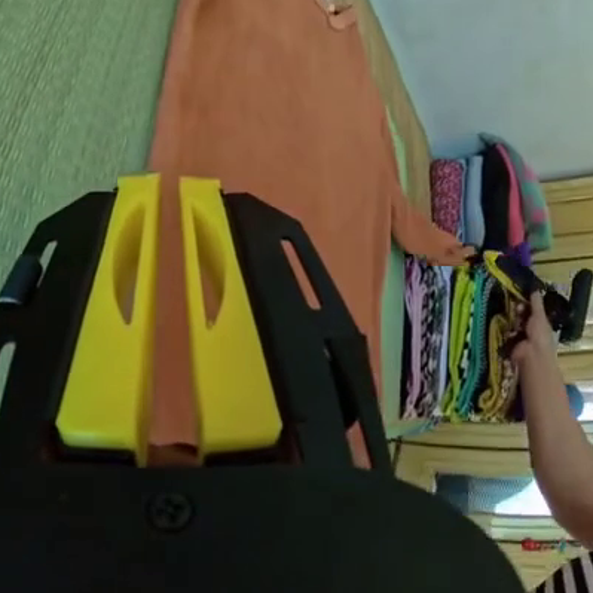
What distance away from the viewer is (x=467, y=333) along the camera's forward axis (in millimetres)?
1151

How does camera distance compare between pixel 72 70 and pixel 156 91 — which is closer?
pixel 72 70

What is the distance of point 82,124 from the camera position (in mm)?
238

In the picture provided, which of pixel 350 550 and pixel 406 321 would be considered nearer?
pixel 350 550

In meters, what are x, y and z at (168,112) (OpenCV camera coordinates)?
(-0.095, -0.143, 0.291)

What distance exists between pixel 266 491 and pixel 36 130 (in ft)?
0.815

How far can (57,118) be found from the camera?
0.717ft

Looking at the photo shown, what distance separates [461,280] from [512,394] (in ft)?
1.117

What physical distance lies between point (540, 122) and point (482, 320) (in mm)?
1074

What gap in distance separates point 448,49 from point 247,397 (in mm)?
1553

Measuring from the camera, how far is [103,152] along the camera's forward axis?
257mm

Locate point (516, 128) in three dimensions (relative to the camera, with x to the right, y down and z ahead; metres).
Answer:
(1.025, -0.667, 1.688)

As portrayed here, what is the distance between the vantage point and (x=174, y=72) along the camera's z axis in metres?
0.293

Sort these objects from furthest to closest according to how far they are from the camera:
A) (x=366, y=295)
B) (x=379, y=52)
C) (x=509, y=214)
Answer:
(x=509, y=214) > (x=379, y=52) > (x=366, y=295)

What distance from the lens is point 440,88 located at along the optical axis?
4.815 ft

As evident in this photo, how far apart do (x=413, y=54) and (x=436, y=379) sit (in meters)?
1.046

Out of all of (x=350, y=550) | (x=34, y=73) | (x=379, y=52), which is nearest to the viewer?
(x=350, y=550)

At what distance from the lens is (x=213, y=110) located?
0.363 m

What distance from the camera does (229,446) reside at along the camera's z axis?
0.070 metres

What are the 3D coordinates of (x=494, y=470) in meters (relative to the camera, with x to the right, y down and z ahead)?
(0.985, 0.856, 1.913)

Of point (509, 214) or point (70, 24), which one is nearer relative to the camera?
point (70, 24)

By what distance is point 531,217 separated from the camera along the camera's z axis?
1.652m

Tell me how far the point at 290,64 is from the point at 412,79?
111.3cm
